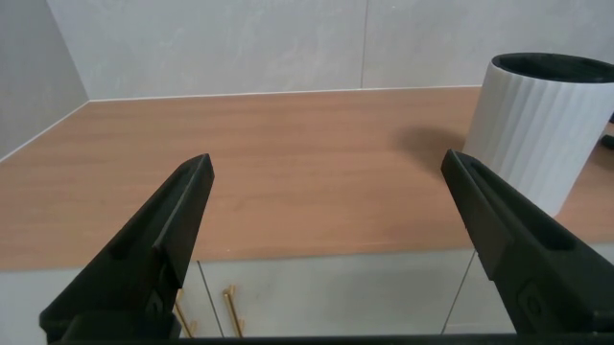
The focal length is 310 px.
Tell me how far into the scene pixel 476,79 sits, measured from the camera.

91 cm.

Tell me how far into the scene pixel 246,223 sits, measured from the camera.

46 cm.

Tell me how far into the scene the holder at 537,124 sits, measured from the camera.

36 cm.

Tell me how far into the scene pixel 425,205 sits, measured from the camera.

48 cm.

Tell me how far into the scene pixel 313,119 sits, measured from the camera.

75 cm.

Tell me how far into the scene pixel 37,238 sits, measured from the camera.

45 cm.

